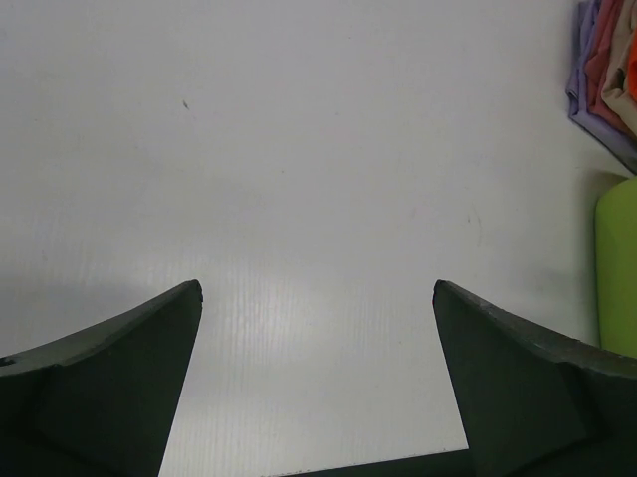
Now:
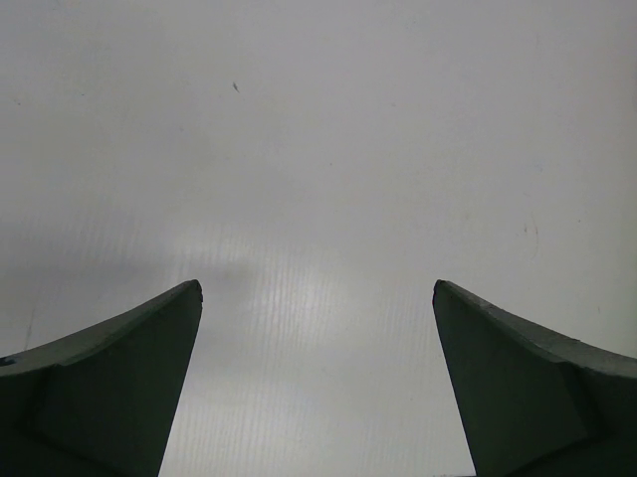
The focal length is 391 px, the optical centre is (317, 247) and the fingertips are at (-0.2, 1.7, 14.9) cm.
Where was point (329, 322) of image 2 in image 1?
[293, 320]
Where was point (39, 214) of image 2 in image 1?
out of view
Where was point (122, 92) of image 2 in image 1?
[72, 116]
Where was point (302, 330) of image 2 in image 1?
[267, 329]
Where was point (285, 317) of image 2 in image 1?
[250, 318]
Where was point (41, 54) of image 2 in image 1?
out of view
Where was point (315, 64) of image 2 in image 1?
[260, 78]
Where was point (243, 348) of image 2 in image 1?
[211, 350]
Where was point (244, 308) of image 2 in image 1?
[209, 312]
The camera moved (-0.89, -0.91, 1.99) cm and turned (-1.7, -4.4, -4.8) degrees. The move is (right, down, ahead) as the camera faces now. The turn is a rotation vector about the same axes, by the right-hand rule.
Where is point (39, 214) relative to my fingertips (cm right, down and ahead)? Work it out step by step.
In image 1: out of view, so can't triangulate
Depth by eye: about 22.6 cm
Right of the camera: about -16.3 cm
Down from the camera: about -2.0 cm
Offset = (right, down, depth) - fingertips = (-16.3, -2.0, 22.6) - (-0.2, 1.7, 14.9) = (-16.1, -3.7, 7.7) cm
Between the fingers? no
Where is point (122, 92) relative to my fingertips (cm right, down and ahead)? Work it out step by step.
In image 1: (72, 116)
Lens distortion: small
Corrected for the turn = (72, 116) rotated by (1.7, 4.4, 4.8) degrees = (121, 91)
Disparity in x = 121 - 122 = -1 px, too small to triangulate
Depth by eye: about 24.6 cm
Right of the camera: about -12.4 cm
Down from the camera: about -9.9 cm
Offset = (right, down, depth) - fingertips = (-12.4, -9.9, 24.6) - (-0.2, 1.7, 14.9) = (-12.2, -11.6, 9.7) cm
Between the fingers? no
